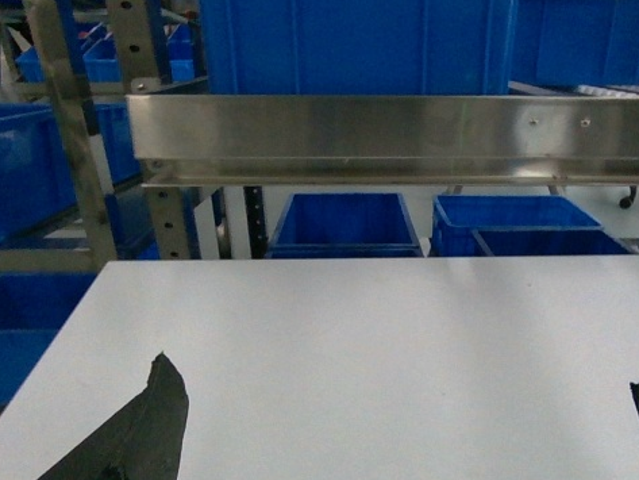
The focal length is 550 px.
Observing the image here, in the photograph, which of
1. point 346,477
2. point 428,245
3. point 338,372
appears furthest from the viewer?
point 428,245

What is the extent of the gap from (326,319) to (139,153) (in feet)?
0.917

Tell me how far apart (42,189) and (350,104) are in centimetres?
60.4

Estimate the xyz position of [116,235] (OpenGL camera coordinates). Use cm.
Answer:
(-28.8, 0.5, -81.1)

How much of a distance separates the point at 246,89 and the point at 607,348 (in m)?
0.449

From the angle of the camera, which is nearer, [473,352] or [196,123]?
[473,352]

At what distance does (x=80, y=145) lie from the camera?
73.5 centimetres

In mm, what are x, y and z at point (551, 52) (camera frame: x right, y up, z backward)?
(439, 356, -1015)

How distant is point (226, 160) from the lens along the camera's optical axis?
2.072 ft

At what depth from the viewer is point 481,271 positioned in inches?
23.84

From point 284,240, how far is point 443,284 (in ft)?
2.753

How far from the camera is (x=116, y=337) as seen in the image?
0.533 meters

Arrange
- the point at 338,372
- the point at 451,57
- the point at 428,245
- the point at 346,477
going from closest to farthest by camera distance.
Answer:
the point at 346,477 < the point at 338,372 < the point at 451,57 < the point at 428,245

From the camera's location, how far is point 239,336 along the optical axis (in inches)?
20.69

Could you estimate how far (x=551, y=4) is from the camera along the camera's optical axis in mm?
983

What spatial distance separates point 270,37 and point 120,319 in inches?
12.81

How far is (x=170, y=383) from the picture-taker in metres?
0.098

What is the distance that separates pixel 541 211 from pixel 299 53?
1.223 metres

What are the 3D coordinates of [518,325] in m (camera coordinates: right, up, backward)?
(0.194, -0.083, -0.517)

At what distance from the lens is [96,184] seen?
765 millimetres

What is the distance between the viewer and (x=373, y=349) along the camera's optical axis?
49.5 cm

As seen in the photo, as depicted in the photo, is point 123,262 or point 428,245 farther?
point 428,245
